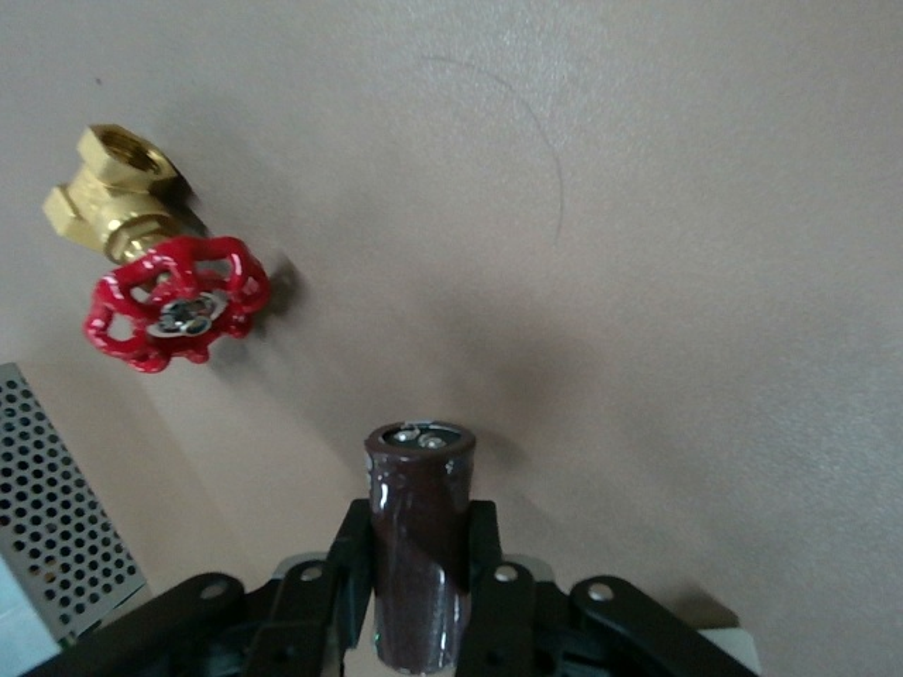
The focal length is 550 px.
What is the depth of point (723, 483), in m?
0.16
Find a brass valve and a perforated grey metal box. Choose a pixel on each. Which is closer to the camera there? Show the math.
Brass valve: at (148, 270), depth: about 14.0 cm
Perforated grey metal box: at (58, 525), depth: about 21.0 cm
Depths: 14.0 < 21.0
Closer to the camera: brass valve
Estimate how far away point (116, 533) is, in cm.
22.9
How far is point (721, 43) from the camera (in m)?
0.14
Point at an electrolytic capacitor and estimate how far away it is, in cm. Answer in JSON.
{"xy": [422, 481], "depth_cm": 13.6}
